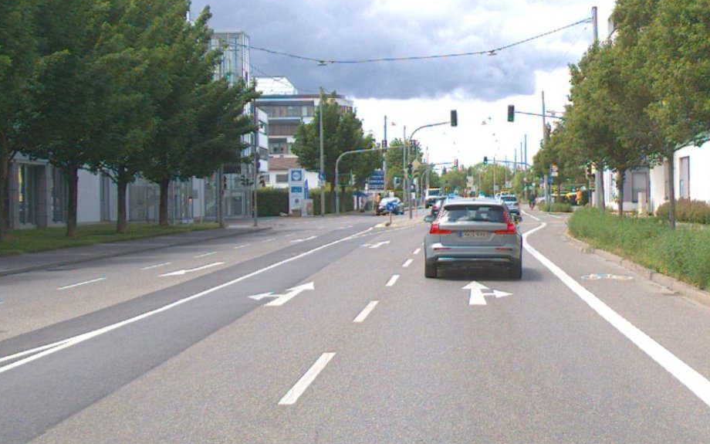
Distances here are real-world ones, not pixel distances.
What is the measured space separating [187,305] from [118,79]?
91.4 feet

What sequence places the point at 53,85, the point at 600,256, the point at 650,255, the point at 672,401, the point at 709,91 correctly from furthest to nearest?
the point at 53,85 > the point at 600,256 > the point at 650,255 > the point at 709,91 > the point at 672,401

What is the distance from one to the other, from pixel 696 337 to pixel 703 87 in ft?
32.2

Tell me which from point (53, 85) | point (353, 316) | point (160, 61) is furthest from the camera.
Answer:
point (160, 61)

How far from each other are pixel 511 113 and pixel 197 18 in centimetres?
1919

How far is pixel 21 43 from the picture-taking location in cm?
3654

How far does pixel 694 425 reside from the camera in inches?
317

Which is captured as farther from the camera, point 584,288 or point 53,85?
point 53,85

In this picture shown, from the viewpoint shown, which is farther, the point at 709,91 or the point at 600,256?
the point at 600,256

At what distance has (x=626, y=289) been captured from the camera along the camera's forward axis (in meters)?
19.4

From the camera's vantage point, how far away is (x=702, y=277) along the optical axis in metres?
19.3

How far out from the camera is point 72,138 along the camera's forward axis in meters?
48.1

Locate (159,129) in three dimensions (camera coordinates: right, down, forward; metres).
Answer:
(-8.62, -3.93, 56.63)

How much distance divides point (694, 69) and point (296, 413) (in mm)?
14531

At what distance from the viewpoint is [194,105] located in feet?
184

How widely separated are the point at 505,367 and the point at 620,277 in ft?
38.0

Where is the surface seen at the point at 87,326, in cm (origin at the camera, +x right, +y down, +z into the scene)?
(-324, 121, 1569)

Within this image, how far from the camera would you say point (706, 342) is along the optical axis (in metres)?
12.5

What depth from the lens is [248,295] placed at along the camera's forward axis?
19.1 metres

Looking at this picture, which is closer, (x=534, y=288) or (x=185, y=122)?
(x=534, y=288)

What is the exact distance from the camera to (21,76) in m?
36.1

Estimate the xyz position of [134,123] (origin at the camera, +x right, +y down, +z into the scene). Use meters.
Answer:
(-8.88, -3.80, 51.86)

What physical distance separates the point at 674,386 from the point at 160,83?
147ft
